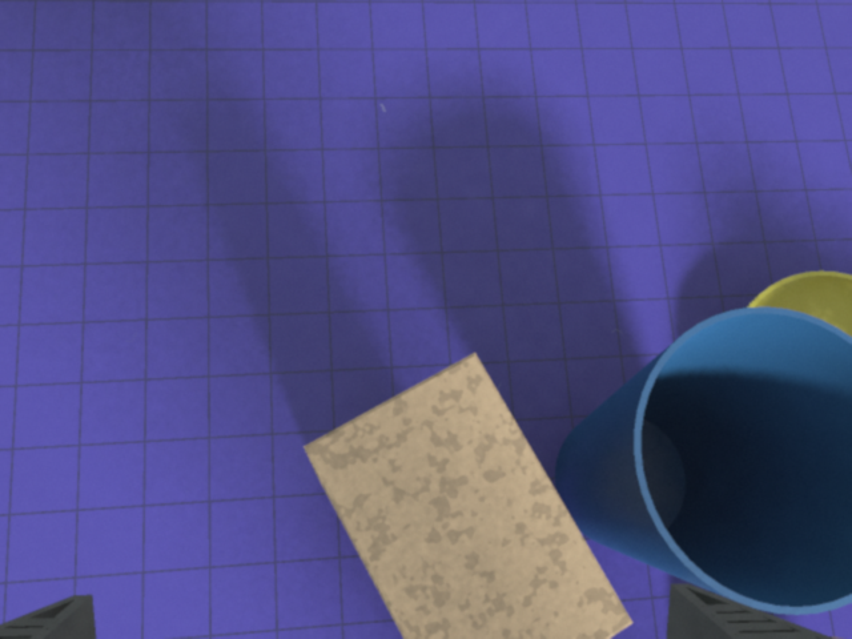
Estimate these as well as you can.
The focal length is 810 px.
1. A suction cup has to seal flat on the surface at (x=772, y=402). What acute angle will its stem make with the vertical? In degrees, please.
85
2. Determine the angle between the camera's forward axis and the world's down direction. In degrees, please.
15
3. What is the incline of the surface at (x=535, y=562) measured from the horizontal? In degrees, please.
0
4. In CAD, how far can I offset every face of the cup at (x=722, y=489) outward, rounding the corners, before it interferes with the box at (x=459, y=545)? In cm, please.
2.4
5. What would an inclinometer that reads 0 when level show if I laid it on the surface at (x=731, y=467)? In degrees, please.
84
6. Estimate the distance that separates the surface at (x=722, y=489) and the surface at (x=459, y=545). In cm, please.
17.6
